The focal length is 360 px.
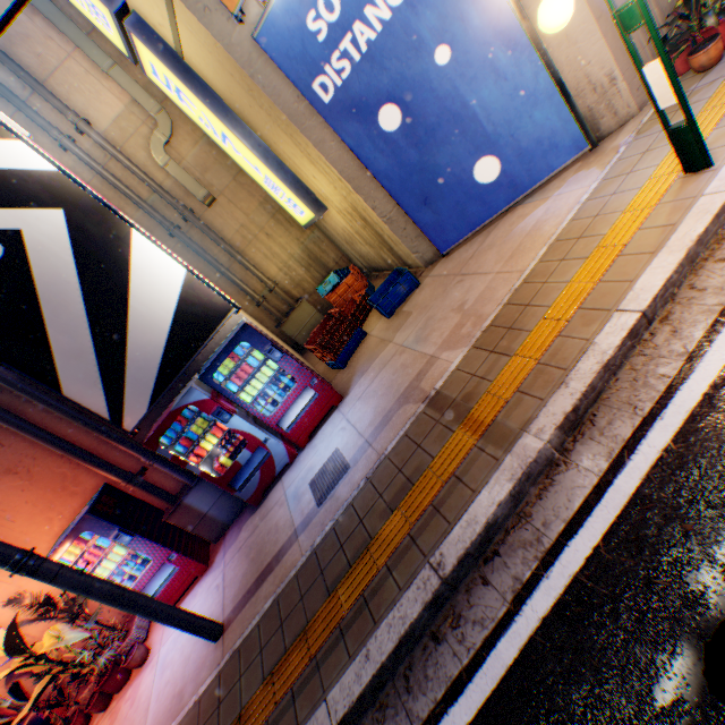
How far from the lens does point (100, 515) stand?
210 inches

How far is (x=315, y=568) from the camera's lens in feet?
13.4

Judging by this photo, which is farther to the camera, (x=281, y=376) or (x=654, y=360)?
(x=281, y=376)

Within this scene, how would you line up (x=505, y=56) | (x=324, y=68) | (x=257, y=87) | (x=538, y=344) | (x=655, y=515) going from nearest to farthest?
(x=655, y=515) < (x=538, y=344) < (x=505, y=56) < (x=324, y=68) < (x=257, y=87)

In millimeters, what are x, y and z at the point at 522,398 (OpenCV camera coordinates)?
(1510, 336, 3414)

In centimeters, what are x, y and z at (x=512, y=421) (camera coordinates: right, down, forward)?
(138, 55, 333)

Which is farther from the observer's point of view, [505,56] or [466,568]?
[505,56]

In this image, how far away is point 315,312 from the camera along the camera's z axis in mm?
9859

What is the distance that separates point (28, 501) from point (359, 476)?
5441 millimetres

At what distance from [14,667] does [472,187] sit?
9.85 m

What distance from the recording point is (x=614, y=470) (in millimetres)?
2648

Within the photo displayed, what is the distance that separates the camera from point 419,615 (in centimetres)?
285

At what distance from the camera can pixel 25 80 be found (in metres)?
7.13

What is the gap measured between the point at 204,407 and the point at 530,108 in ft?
20.9

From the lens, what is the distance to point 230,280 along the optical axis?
9.09 meters

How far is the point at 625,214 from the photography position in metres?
3.94

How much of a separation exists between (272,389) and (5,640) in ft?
16.3

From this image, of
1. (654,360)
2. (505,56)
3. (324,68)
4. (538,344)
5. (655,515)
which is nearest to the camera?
(655,515)

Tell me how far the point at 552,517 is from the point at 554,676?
96 cm

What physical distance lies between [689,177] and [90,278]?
7.46m

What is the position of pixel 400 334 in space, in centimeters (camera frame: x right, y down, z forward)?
(66, -48, 626)

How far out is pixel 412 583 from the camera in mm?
3041

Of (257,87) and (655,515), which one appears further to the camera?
(257,87)
